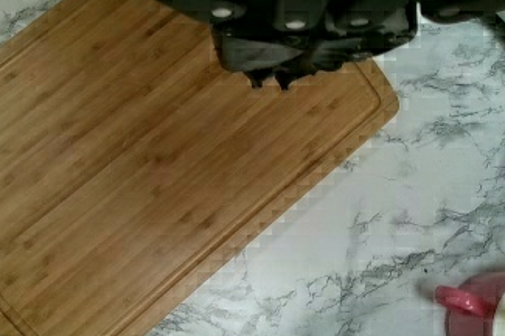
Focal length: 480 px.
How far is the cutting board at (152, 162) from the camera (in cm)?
45.8
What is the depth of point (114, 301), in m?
0.413
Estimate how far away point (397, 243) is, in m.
0.430
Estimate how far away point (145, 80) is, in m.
0.452
